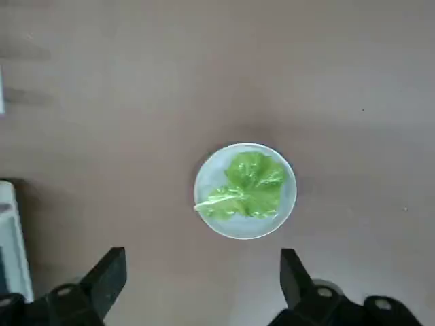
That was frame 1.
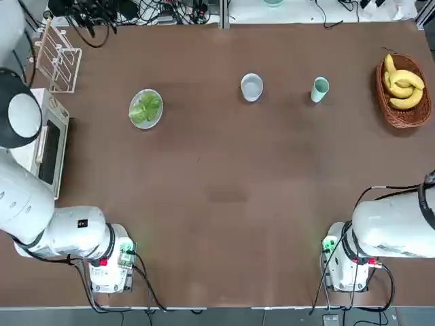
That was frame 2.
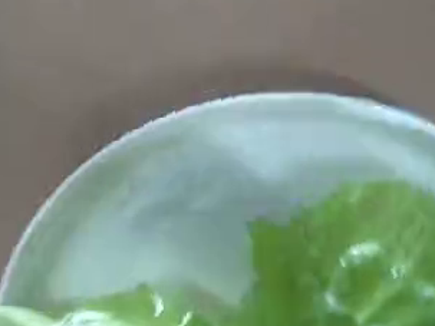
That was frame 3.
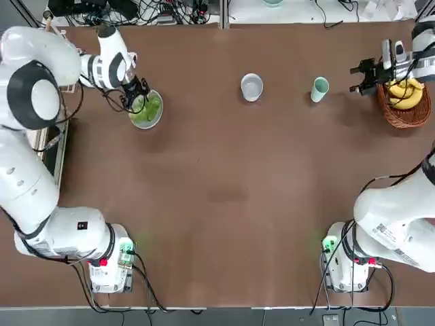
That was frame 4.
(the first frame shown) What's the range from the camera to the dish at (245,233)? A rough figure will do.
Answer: 50 cm.
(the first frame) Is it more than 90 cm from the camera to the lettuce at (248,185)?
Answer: Nope.
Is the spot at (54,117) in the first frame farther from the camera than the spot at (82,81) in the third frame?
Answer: Yep.
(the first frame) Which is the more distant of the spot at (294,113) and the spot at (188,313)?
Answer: The spot at (188,313).
